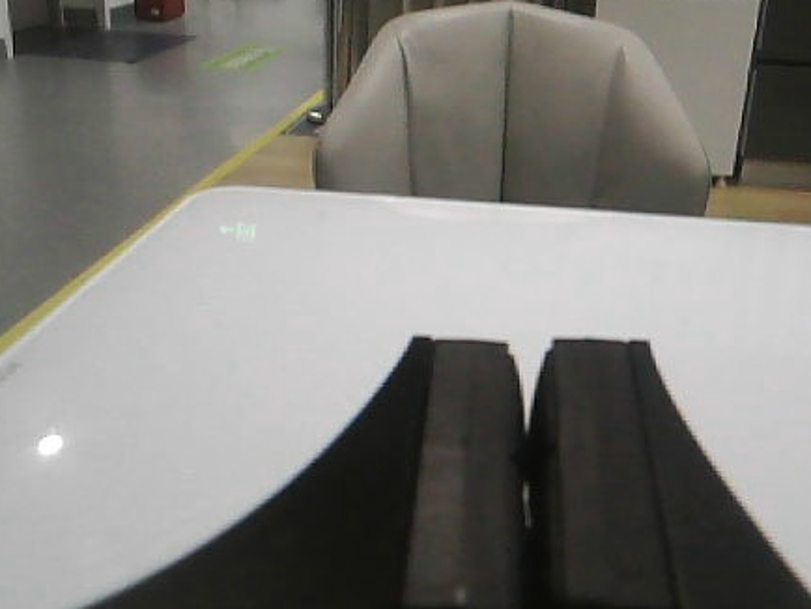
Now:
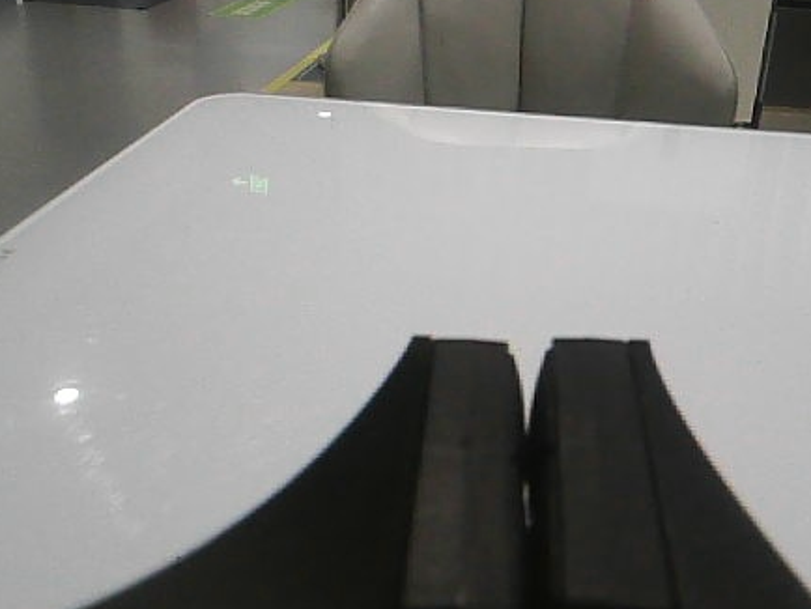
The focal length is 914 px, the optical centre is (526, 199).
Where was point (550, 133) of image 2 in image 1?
[531, 226]
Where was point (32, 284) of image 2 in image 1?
[44, 402]
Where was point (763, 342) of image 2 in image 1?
[726, 453]
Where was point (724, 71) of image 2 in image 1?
[697, 157]
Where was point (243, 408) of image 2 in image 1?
hidden
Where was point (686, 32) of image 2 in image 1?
[662, 119]
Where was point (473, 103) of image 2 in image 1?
[459, 184]
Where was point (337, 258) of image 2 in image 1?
[329, 368]
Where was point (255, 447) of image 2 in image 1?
hidden
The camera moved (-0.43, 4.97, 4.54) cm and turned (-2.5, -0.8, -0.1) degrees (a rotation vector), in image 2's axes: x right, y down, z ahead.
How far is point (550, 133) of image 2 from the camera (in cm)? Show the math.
Match in image 1: (531, 226)
Lens distortion: small
Without the rotation = (531, 226) rotated by (2.5, 0.8, 0.1) degrees = (544, 186)
Parallax in y = 186 - 133 = 53 px
Pixels from centre = 186 - 199 = -13 px
Depth = (focal length * move down - pixels from centre * move ahead) / parallax = (914 * 4.97 - (-13) * 4.54) / 53 = (4542.58 - (-59.02)) / 53 = 4601.6 / 53 = 86.8 cm
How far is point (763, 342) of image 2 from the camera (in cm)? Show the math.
Match in image 1: (726, 453)
Lens distortion: small
Without the rotation = (726, 453) rotated by (2.5, 0.8, 0.1) degrees = (737, 412)
Parallax in y = 412 - 342 = 70 px
Pixels from centre = 412 - 199 = 213 px
Depth = (focal length * move down - pixels from centre * move ahead) / parallax = (914 * 4.97 - 213 * 4.54) / 70 = (4542.58 - 967.02) / 70 = 3575.56 / 70 = 51.1 cm
